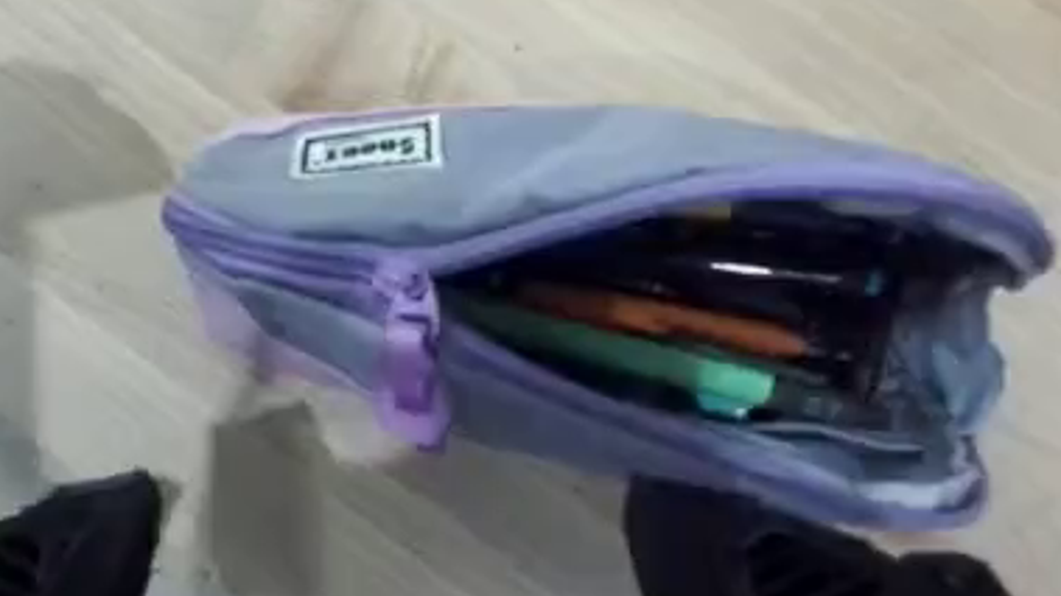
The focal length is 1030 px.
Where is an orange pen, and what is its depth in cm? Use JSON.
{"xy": [617, 311], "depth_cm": 28.2}
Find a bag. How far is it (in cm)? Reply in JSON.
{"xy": [474, 261], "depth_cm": 22.1}
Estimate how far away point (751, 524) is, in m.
0.160
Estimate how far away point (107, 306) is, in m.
0.334
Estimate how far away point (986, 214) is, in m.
0.206
